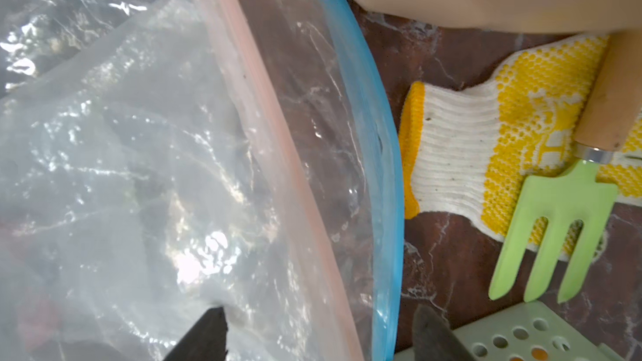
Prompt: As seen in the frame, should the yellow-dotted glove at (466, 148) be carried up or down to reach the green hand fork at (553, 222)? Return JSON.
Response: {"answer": "down"}

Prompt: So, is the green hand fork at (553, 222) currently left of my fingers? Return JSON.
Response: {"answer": false}

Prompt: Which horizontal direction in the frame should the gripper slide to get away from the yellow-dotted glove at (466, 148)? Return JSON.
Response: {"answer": "left"}

